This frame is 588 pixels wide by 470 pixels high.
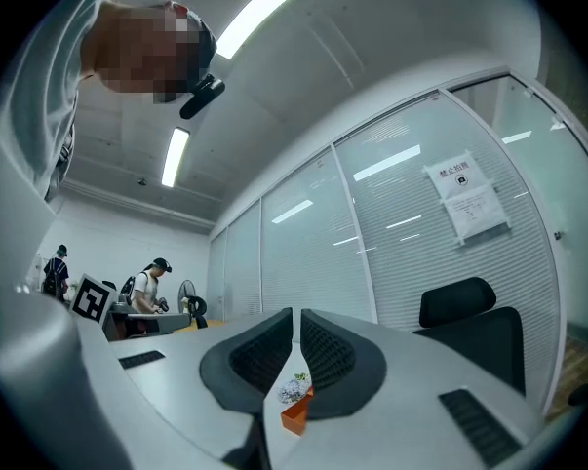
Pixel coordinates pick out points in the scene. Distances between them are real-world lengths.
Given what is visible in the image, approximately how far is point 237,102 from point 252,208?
176.4 centimetres

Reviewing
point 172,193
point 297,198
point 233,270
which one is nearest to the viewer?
point 297,198

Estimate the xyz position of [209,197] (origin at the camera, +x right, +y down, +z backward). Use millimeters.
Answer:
(-2105, -929, -3303)

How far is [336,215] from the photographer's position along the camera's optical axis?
1135mm

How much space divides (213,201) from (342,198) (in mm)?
3609

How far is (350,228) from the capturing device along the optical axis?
102.8cm

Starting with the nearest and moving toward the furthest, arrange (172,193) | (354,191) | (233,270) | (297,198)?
(354,191), (297,198), (233,270), (172,193)

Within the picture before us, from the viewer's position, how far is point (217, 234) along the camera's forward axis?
307.3cm

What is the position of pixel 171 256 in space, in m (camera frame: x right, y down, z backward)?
(-2.907, 0.525, -2.883)

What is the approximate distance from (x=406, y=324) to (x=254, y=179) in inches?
104.71

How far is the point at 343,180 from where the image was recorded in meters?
1.151

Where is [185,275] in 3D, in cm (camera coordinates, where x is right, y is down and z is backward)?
(-254.7, 95.8, -295.8)

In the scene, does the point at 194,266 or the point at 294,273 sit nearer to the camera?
the point at 294,273

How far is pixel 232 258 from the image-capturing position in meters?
2.290

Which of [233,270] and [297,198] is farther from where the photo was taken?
[233,270]

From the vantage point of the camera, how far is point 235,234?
7.949 ft

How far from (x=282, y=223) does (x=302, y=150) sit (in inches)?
37.99

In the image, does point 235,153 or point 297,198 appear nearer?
point 297,198

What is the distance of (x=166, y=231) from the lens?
2.997 meters

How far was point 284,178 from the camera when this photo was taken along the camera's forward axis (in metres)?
1.773

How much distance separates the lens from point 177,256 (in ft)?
9.804

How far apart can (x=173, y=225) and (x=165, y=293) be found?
1.659 metres

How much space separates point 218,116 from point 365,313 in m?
3.233
